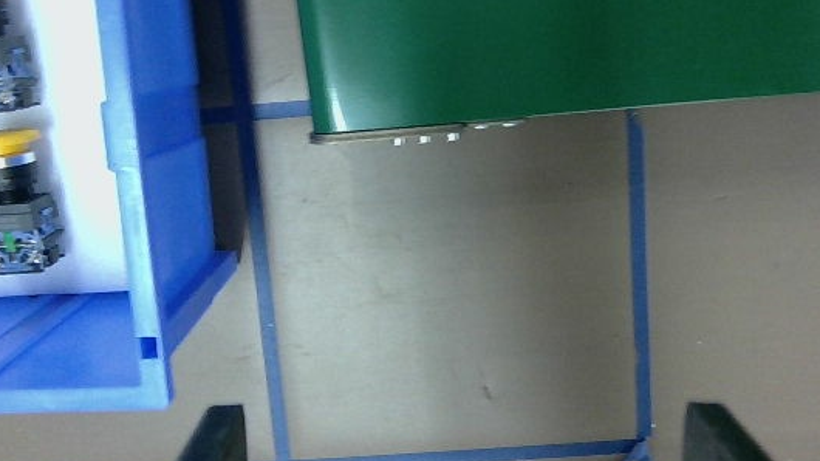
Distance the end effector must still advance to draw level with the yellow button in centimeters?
22.8 cm.

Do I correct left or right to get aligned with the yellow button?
Left.

